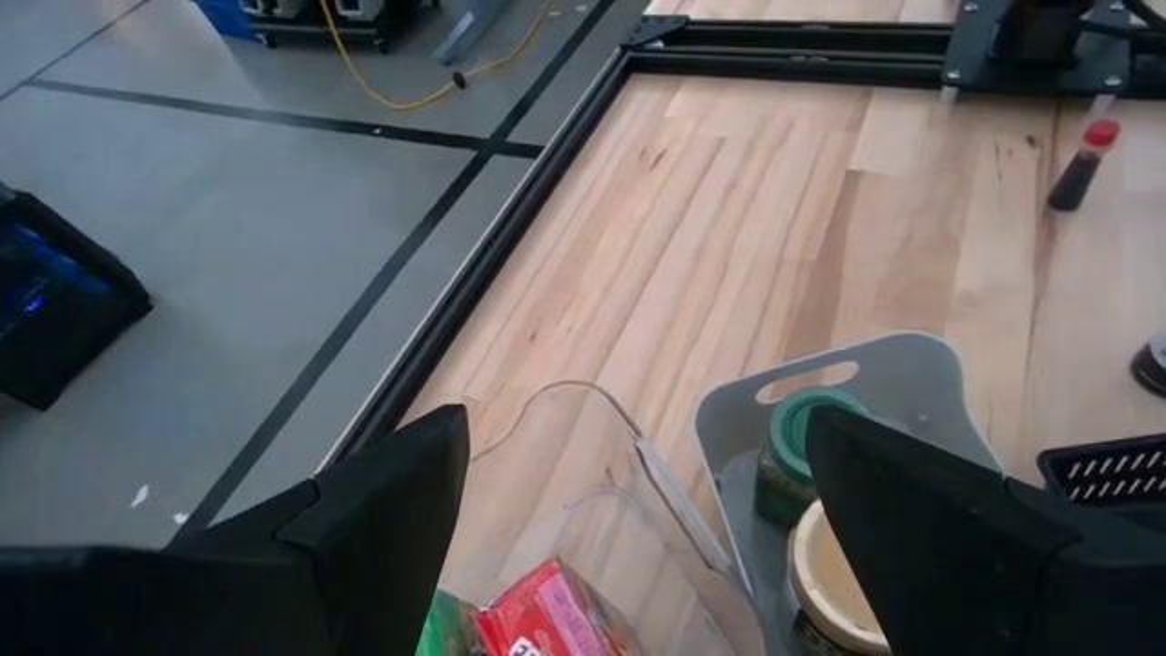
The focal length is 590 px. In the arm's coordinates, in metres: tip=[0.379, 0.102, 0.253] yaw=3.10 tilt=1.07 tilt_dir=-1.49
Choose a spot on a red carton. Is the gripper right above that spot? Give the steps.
Red carton: pixel (549, 618)
Where the gripper would land: below the image
Error right in the image ≈ -0.055 m
Error up in the image ≈ 0.005 m
Image right, in the arm's axes = (cos(yaw), sin(yaw)) = (cos(3.10), sin(3.10)) = (-0.999, 0.042)
Image up, in the arm's axes = (-sin(yaw), cos(yaw)) = (-0.042, -0.999)
Move = error right * image right + error up * image up = -0.055 * (-0.999, 0.042) + 0.005 * (-0.042, -0.999) = (0.055, -0.007) m
Goal = tip + move = (0.379, 0.102) + (0.055, -0.007) = (0.434, 0.095) m
Distance to move = sqrt(0.055^2 + (-0.007)^2) = 0.055 m
Lined up (within 0.02 m)? 0.055 >= 0.02, so no
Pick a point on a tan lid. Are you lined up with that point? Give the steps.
Tan lid: pixel (824, 582)
Where the gripper would land: below the image
Error right in the image ≈ 0.047 m
Error up in the image ≈ 0.014 m
Image right, in the arm's axes = (cos(yaw), sin(yaw)) = (cos(3.10), sin(3.10)) = (-0.999, 0.042)
Image up, in the arm's axes = (-sin(yaw), cos(yaw)) = (-0.042, -0.999)
Move = error right * image right + error up * image up = 0.047 * (-0.999, 0.042) + 0.014 * (-0.042, -0.999) = (-0.048, -0.012) m
Goal = tip + move = (0.379, 0.102) + (-0.048, -0.012) = (0.331, 0.090) m
Distance to move = sqrt((-0.048)^2 + (-0.012)^2) = 0.049 m
Lined up (within 0.02 m)? 0.049 >= 0.02, so no
